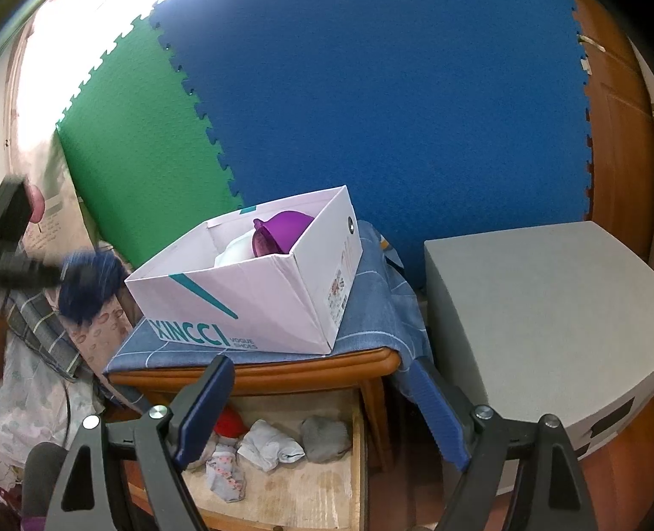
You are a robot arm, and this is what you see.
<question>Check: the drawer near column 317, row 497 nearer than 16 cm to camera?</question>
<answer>no</answer>
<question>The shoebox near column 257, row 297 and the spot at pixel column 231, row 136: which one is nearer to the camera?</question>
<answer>the shoebox near column 257, row 297</answer>
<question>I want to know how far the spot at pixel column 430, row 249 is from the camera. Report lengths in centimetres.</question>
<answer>44.5 cm</answer>
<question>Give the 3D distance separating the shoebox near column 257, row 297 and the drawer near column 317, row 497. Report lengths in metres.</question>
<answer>0.320 m</answer>
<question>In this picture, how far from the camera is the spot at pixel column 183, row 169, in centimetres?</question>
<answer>58.2 cm</answer>
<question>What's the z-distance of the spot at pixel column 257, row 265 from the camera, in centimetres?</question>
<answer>21.2 cm</answer>
